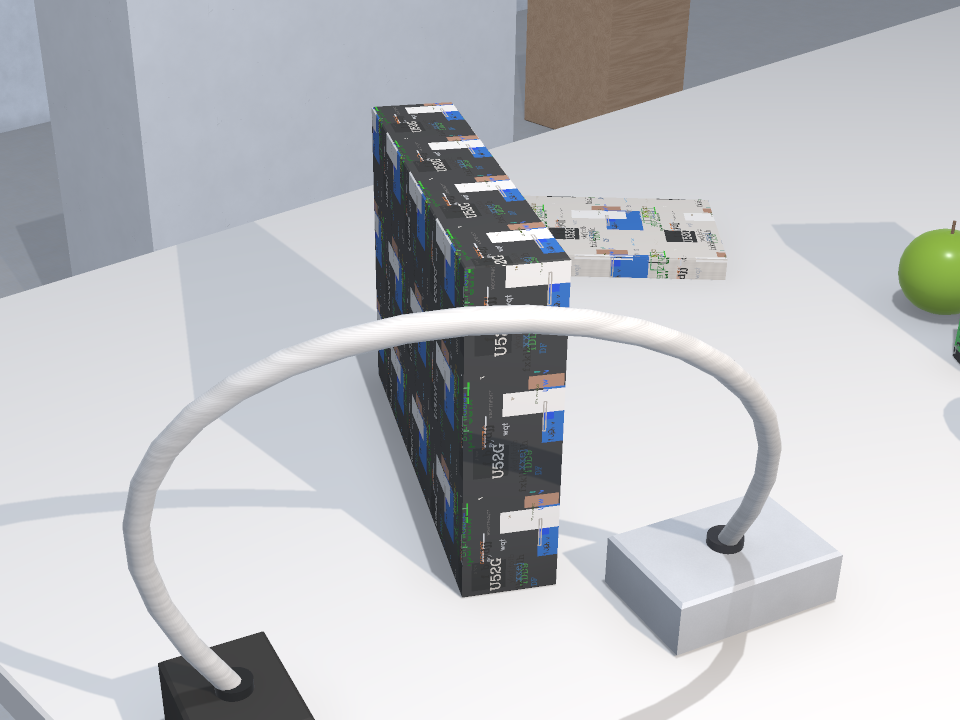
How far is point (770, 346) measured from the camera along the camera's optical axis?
1006mm

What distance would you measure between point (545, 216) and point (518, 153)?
222 millimetres

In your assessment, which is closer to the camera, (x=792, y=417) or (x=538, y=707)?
(x=538, y=707)

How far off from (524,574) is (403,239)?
211 mm

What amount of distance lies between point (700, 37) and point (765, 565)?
4395 millimetres

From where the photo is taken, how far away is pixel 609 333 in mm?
508

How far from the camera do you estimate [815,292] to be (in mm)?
1093

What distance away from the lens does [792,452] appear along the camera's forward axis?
872mm

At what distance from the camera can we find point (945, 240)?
1029mm

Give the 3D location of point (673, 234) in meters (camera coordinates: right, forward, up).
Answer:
(0.165, 1.150, 0.107)

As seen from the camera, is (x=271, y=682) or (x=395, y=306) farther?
(x=395, y=306)

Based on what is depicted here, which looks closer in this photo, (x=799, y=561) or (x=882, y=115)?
(x=799, y=561)

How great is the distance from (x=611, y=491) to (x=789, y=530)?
129 mm

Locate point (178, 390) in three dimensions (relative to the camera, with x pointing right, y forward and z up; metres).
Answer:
(-0.209, 0.935, -0.021)

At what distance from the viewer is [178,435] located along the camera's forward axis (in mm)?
497

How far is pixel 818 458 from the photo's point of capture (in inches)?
34.10

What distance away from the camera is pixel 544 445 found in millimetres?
700
